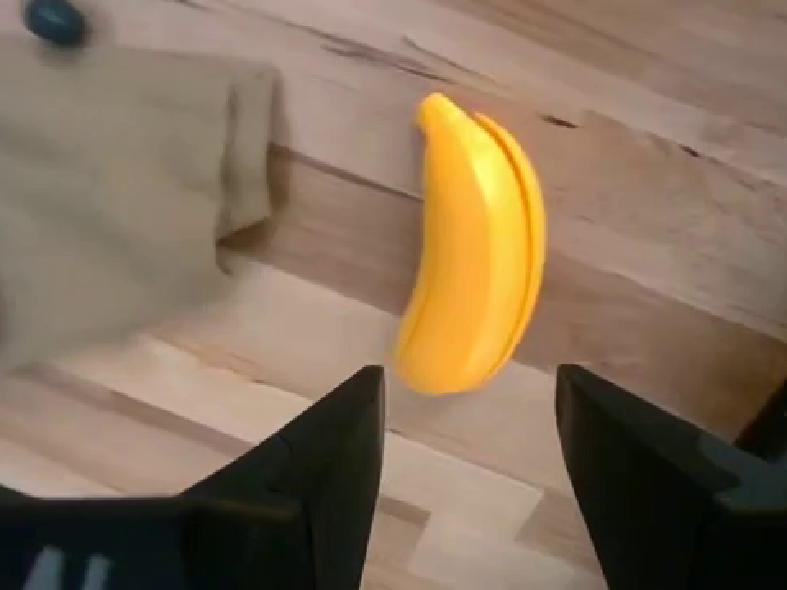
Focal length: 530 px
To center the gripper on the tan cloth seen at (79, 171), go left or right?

Left.

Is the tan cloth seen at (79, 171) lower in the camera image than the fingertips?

No.

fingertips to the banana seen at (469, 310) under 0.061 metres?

Yes.

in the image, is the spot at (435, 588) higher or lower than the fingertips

Lower.

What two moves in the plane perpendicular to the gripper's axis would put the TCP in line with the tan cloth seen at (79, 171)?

125 millimetres left, 34 millimetres up.

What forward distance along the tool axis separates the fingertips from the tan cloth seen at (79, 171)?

Approximately 80 millimetres.

